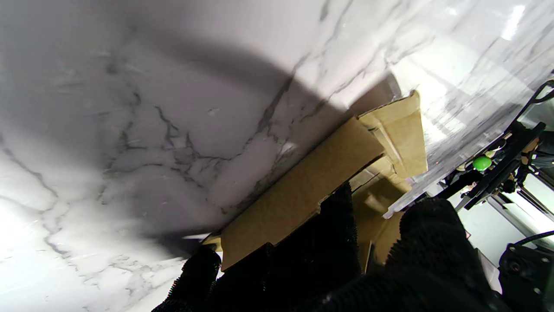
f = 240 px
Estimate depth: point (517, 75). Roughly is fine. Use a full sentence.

Point (517, 75) has a depth from the camera of 0.24 meters.

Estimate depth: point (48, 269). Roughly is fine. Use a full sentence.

Point (48, 269) has a depth from the camera of 0.09 meters.

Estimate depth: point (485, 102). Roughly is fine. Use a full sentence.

Point (485, 102) has a depth from the camera of 0.26 meters.

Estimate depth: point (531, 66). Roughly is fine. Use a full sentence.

Point (531, 66) has a depth from the camera of 0.25 meters.

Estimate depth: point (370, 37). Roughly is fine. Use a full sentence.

Point (370, 37) has a depth from the camera of 0.09 meters.

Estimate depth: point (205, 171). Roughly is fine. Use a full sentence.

Point (205, 171) has a depth from the camera of 0.10 meters.

